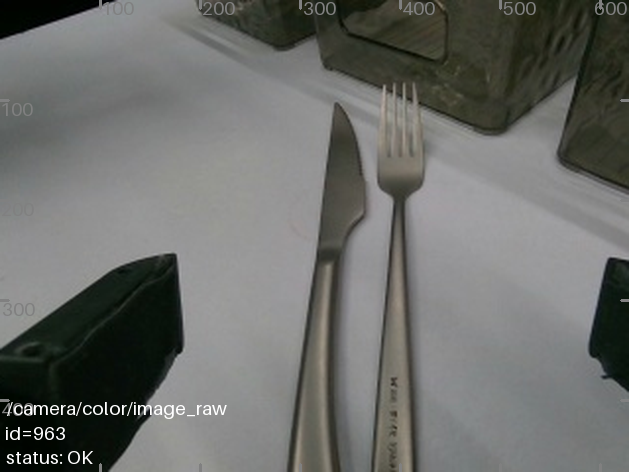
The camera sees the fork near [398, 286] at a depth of 6.6 inches.
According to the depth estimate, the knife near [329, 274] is 7.0 inches from the camera.
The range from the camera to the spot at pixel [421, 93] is 9.5 inches.
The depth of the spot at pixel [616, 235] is 6.5 inches.
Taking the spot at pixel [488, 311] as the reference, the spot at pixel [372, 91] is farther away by 4.6 inches.
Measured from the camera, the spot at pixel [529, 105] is 8.9 inches away.
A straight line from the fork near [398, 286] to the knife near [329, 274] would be 1.1 inches long.
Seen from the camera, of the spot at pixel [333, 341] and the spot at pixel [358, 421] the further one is the spot at pixel [333, 341].
